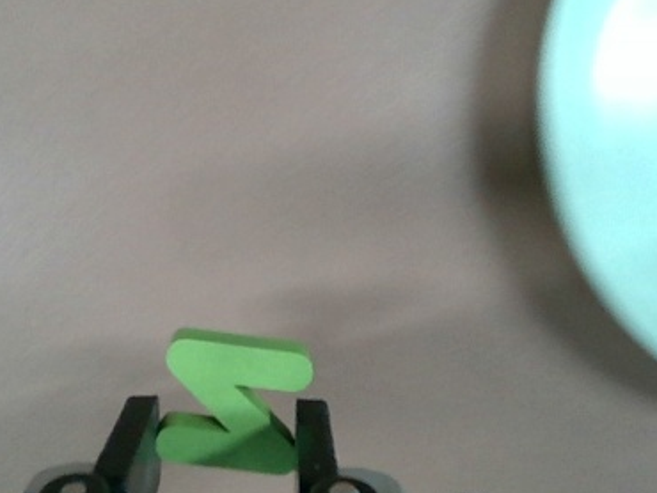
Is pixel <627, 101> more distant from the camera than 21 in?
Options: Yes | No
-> No
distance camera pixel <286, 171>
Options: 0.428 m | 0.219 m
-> 0.219 m
